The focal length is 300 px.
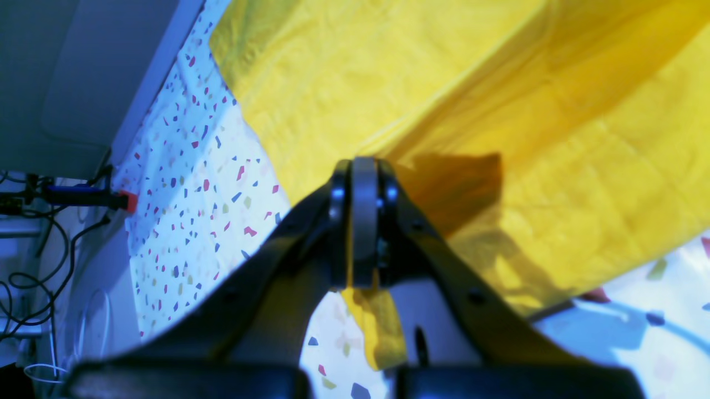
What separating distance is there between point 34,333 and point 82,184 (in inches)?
23.32

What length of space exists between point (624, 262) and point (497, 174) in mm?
61

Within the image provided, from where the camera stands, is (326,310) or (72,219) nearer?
(326,310)

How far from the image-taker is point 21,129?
1.437 feet

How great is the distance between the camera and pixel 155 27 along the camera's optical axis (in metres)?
0.42

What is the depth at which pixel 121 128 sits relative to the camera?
1.641 ft

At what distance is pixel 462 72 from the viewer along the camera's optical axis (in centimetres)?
16.1

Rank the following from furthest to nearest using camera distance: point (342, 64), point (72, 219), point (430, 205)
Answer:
point (72, 219) > point (342, 64) > point (430, 205)

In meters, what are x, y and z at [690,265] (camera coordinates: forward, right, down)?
(0.107, 0.119, 0.023)

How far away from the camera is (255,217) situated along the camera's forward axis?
0.27 meters

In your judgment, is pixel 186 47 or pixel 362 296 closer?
pixel 362 296

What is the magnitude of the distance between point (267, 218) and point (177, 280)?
17.8 cm

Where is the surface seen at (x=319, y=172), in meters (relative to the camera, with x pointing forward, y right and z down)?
(0.223, -0.030, -0.023)

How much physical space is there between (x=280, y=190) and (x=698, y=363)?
24.6 cm

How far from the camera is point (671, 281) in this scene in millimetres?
110

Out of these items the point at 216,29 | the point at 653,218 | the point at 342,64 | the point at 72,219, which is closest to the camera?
the point at 653,218

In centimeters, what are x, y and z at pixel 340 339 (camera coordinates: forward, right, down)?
(20.1, -1.3, 9.1)

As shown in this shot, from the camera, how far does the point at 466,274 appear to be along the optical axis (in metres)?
0.07

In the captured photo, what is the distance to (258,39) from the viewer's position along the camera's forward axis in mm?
284

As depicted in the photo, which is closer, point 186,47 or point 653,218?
point 653,218

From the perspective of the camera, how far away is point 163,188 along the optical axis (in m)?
0.39

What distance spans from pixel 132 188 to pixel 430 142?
481mm

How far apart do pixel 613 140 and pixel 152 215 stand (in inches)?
18.82
